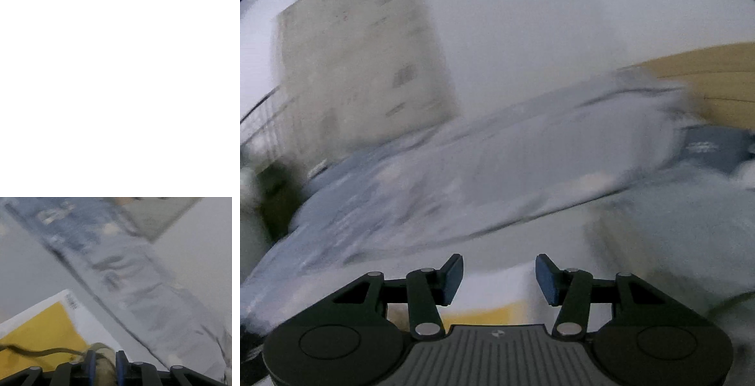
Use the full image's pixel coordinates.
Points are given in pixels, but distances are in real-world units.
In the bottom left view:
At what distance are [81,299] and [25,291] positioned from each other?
0.180 metres

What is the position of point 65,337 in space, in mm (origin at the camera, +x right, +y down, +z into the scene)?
(-81, 73, 276)

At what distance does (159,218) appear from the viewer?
3.875 ft

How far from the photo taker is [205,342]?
88.0 cm

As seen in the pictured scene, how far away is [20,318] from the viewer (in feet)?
0.668

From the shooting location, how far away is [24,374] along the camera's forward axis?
3.09 inches

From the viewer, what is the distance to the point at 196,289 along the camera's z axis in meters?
1.341

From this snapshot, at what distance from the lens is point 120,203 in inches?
45.14

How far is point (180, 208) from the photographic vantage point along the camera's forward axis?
115.8 centimetres

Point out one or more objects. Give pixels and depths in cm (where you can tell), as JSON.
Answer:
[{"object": "tan shoe", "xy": [100, 380]}, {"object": "grey-blue bed sheet", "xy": [12, 272], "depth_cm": 28.5}]

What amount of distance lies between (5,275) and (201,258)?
1336 mm

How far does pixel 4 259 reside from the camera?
0.289 m

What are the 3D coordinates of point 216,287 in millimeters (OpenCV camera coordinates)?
(839, -49, 1338)

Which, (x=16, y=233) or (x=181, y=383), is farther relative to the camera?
(x=16, y=233)

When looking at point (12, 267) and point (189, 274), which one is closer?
point (12, 267)

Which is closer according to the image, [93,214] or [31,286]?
[31,286]

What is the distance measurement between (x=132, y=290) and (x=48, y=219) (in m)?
0.447

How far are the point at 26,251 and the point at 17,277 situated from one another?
4.53 inches
